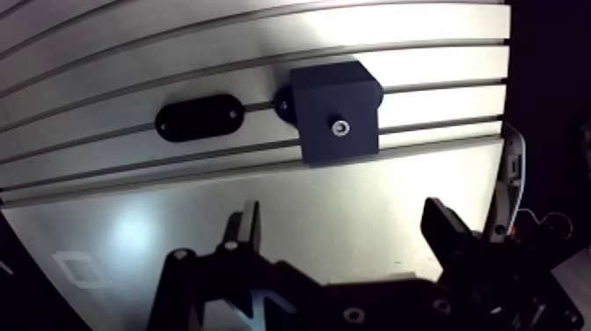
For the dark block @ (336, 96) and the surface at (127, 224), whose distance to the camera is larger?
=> the surface at (127, 224)
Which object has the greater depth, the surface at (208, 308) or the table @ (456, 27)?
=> the surface at (208, 308)
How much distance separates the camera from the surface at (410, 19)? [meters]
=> approx. 0.309 meters
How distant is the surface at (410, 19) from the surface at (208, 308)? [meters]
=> approx. 0.541 meters
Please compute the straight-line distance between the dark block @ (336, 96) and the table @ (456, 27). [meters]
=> approx. 0.172 meters
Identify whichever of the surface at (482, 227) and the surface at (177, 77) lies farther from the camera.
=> the surface at (482, 227)
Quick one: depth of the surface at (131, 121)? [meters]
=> approx. 0.372 meters
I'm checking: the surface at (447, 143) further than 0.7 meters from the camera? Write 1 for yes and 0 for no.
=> 0
